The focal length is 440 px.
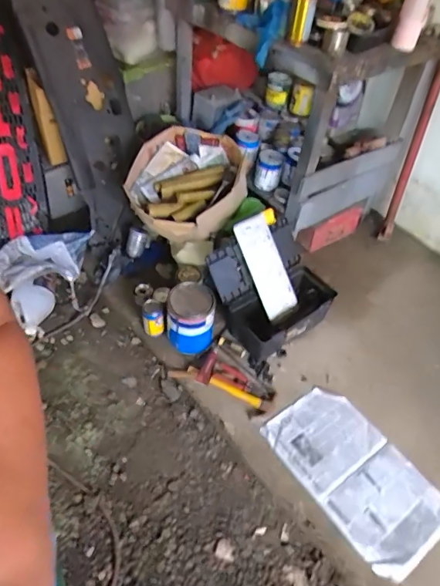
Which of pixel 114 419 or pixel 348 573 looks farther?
pixel 114 419

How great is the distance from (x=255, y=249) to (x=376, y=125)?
0.777m

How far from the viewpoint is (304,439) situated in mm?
1441

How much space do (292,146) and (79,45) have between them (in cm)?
94.6

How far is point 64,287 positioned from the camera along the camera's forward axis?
1.880 meters

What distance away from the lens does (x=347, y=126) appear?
1.935 metres

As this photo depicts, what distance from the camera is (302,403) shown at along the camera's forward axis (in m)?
1.506

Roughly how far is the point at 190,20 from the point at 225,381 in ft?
4.896

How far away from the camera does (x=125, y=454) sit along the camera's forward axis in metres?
1.477

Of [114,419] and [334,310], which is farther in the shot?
[334,310]

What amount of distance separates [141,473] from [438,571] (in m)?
0.898

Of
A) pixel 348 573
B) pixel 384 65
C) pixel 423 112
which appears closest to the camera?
pixel 348 573

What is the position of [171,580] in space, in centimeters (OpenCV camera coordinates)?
(-13.4, 79.6, 123.2)

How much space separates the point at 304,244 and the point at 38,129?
1.254m

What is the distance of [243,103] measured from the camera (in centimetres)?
217.9

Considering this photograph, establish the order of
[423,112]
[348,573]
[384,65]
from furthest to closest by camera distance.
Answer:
[423,112]
[384,65]
[348,573]

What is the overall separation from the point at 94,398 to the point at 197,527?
56.0cm

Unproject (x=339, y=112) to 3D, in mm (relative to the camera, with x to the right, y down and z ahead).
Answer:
(501, -757, 1869)

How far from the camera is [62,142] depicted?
1862mm

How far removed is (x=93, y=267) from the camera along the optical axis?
6.189 ft

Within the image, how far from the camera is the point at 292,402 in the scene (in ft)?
4.932

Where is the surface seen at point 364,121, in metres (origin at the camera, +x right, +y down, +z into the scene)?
(0.611, -0.725, 1.878)

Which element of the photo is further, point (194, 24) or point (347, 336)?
point (194, 24)
